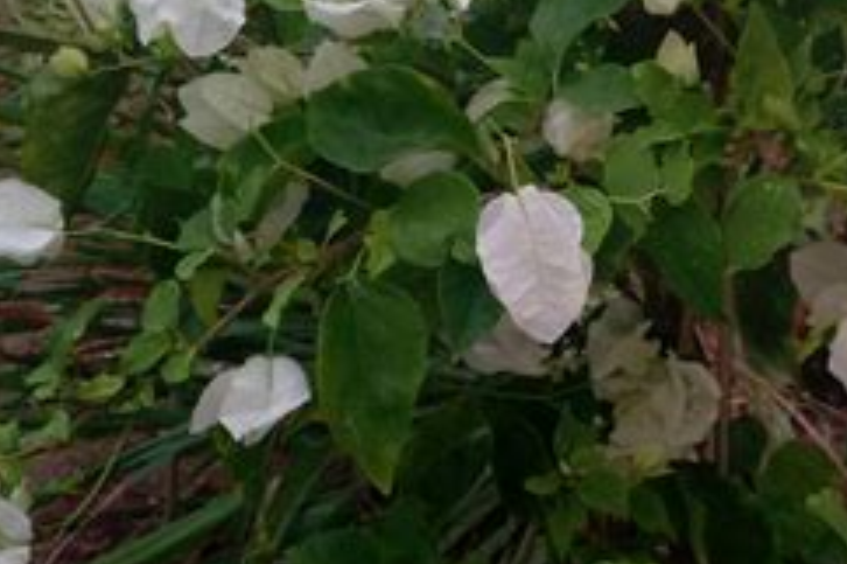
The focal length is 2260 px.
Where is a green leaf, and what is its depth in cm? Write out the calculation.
Pixel: (372, 373)
Opposite edges: (369, 282), (379, 488)
Apparent size = sqrt((379 - 369)**2 + (488 - 282)**2) = 206 px
Physical size ~ 5.9 cm
Depth = focal length * physical size / apparent size = 2260 * 5.9 / 206 = 64.7 cm
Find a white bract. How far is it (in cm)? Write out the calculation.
Pixel: (537, 260)
Opposite edges: (516, 194), (554, 341)
Apparent size = sqrt((554 - 516)**2 + (341 - 194)**2) = 152 px
Physical size ~ 4.2 cm
Depth = focal length * physical size / apparent size = 2260 * 4.2 / 152 = 62.4 cm
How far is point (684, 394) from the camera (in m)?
0.759
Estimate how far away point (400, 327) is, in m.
0.648
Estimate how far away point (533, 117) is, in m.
0.671
